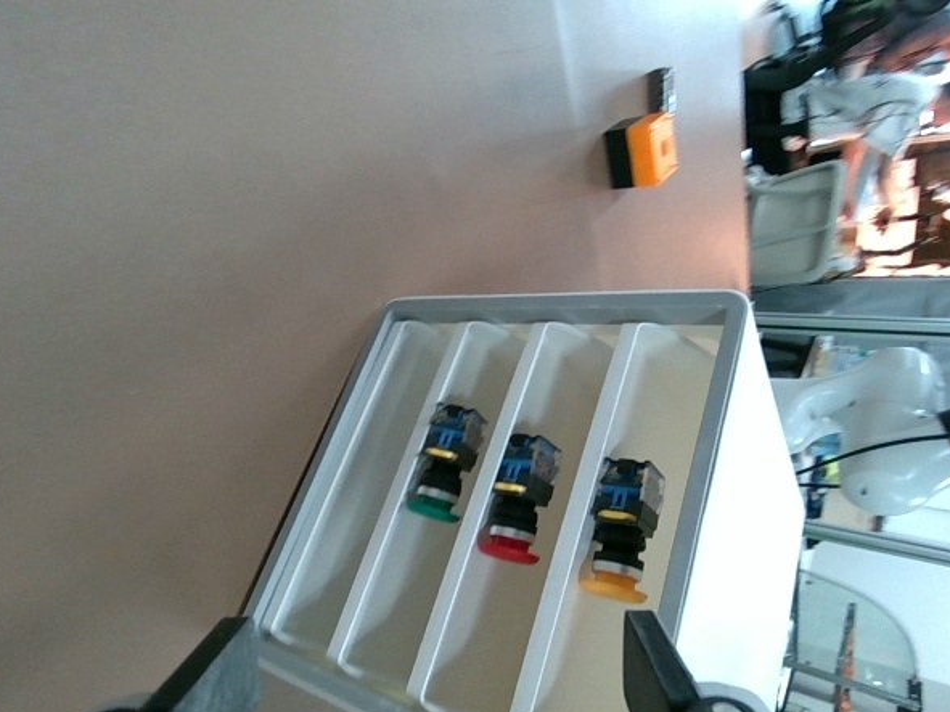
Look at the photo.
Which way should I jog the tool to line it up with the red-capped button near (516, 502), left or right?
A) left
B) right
B) right
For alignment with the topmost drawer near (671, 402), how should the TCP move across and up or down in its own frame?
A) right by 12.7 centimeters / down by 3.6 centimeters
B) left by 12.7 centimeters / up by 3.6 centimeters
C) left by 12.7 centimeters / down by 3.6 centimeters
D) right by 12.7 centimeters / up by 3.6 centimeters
D) right by 12.7 centimeters / up by 3.6 centimeters
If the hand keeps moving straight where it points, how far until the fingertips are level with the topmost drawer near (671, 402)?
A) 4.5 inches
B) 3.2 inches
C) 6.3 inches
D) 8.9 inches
D) 8.9 inches
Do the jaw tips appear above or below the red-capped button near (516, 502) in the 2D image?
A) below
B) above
A) below
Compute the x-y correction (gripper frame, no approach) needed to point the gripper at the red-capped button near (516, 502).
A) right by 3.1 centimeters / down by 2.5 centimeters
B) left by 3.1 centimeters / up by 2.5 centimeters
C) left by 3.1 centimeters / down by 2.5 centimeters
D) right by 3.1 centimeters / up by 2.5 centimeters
A) right by 3.1 centimeters / down by 2.5 centimeters
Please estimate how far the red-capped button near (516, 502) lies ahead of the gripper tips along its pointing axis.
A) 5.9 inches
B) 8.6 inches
B) 8.6 inches
